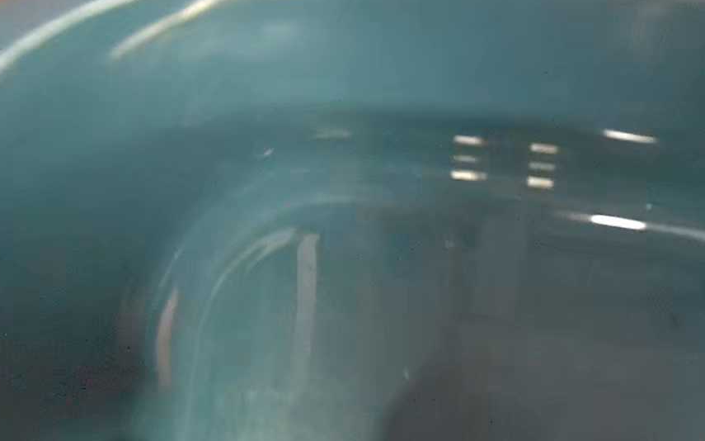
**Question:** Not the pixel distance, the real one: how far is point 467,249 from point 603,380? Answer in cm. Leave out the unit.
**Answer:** 3

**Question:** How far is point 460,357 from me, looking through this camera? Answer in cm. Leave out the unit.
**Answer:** 10

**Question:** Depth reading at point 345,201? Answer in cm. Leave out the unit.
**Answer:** 11

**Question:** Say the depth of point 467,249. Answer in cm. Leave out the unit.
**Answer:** 10

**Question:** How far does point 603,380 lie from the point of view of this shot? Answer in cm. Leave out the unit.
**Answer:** 10

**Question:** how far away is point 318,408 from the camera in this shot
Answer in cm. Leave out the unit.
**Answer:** 11

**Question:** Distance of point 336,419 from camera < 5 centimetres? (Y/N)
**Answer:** N

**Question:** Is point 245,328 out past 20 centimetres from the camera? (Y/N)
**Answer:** N

